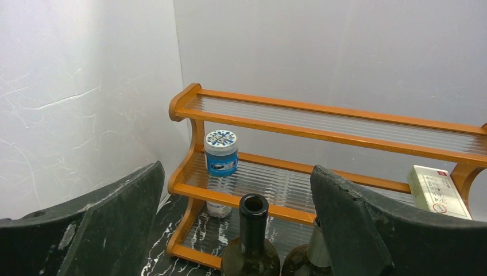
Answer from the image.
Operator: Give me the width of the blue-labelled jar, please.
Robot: approx. 6 centimeters
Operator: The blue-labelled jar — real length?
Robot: approx. 9 centimeters
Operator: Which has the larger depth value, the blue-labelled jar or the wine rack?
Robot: the blue-labelled jar
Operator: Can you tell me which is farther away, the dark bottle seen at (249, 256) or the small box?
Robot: the small box
